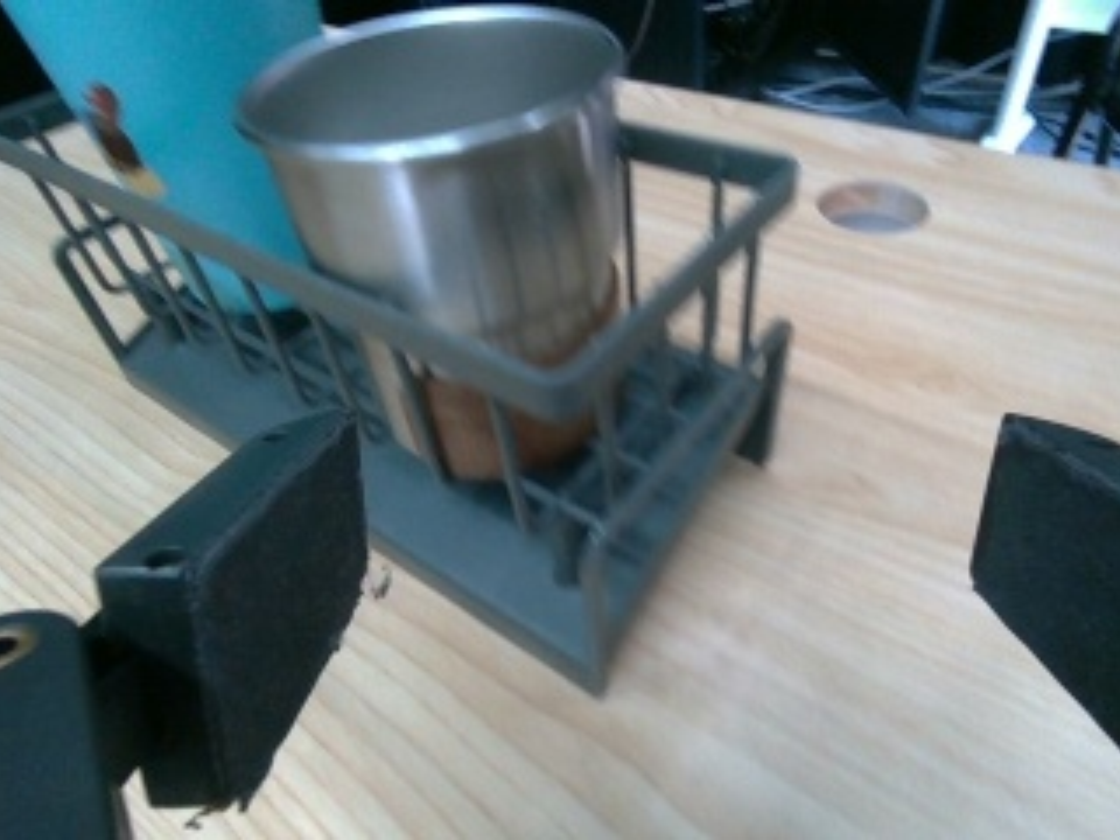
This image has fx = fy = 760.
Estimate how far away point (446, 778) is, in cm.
18.1
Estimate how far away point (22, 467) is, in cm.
27.0
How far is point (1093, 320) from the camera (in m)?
0.28
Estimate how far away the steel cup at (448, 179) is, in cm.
14.2
